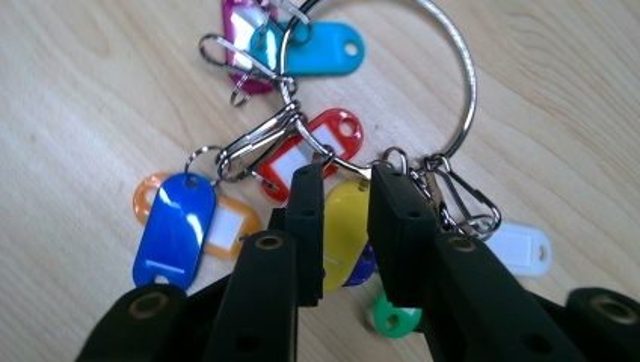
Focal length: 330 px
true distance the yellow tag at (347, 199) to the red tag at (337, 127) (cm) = 3.5
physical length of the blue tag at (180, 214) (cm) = 3.7
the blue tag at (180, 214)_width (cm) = 2.0
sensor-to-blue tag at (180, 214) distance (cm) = 11.8
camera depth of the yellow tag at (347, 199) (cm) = 11.4
